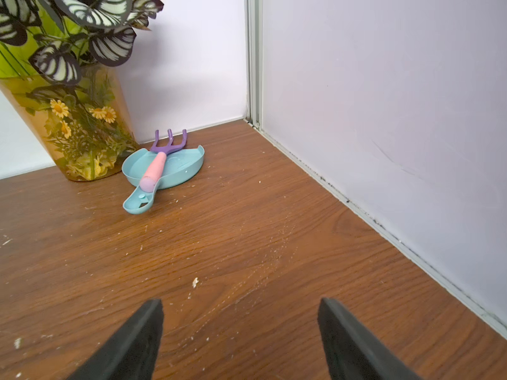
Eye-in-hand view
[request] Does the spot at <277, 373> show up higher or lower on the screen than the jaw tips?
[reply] lower
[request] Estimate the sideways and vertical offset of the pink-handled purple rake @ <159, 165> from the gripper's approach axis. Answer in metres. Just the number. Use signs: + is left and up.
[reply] +0.130, -0.041
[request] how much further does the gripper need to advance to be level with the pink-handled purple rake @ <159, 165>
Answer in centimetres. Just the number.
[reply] 29.2
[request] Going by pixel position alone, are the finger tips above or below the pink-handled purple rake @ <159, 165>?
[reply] below
